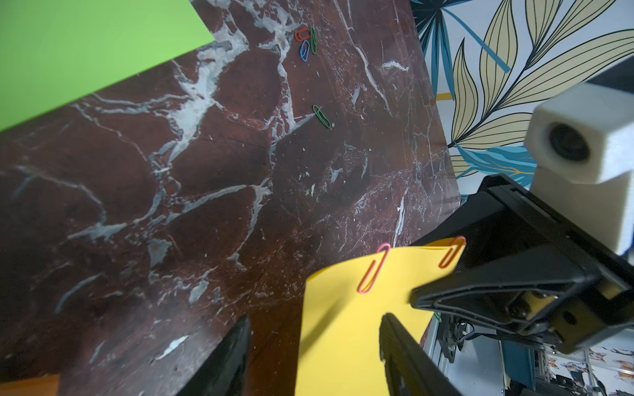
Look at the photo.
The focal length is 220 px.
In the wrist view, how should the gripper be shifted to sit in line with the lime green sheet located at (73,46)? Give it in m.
left: 0.116 m, up: 0.100 m
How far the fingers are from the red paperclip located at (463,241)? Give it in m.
0.099 m
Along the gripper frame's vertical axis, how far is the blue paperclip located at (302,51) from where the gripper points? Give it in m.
up: 0.109 m
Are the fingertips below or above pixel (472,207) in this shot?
below
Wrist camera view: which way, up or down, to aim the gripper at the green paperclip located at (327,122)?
up
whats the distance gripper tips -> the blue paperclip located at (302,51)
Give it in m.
0.226 m
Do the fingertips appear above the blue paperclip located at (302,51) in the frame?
no
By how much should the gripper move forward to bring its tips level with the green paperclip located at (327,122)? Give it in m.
0.183 m
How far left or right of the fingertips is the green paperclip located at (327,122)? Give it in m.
right: 0.011 m
